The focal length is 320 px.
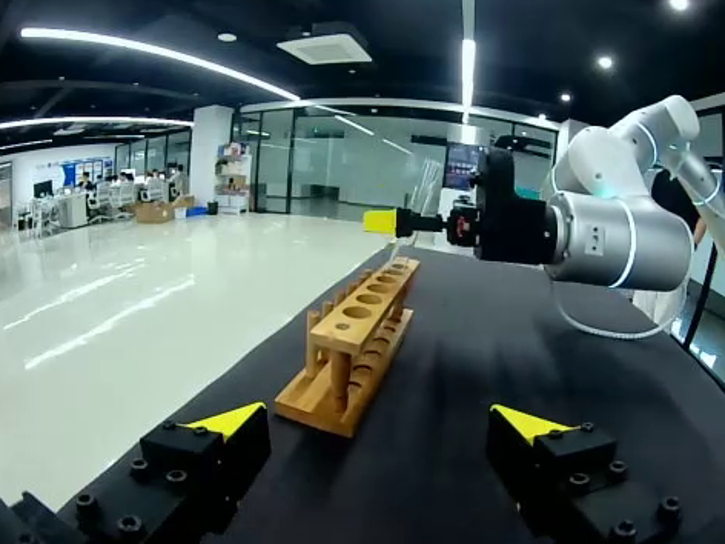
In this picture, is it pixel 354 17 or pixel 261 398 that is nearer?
pixel 261 398

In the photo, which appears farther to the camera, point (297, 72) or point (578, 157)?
point (297, 72)

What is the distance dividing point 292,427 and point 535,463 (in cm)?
21.0

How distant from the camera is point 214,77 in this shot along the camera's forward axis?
411.5cm

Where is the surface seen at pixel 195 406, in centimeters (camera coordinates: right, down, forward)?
(-14.9, 11.4, 24.0)

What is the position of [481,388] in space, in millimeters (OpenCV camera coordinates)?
(121, 118, 299)

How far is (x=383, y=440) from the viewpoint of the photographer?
22.7cm

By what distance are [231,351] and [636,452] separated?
2029 millimetres

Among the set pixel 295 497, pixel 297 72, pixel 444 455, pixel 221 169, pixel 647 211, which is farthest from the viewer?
pixel 221 169

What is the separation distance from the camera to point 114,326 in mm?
1920

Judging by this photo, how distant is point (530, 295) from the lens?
615 mm

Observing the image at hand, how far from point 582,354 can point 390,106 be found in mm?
5989

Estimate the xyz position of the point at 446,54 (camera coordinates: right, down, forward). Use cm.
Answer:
(96.8, -274.3, 328.4)

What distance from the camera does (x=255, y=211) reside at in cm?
634.8

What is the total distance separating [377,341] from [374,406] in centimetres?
9.0

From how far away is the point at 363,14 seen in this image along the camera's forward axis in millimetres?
2639

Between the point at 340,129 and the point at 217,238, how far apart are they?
302.4 cm

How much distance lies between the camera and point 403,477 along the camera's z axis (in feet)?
0.62

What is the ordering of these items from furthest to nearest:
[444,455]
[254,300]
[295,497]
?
[254,300]
[444,455]
[295,497]

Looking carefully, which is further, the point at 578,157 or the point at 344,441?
the point at 578,157

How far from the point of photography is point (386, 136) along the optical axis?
5.61 metres

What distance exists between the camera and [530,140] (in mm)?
4893

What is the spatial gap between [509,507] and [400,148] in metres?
6.00
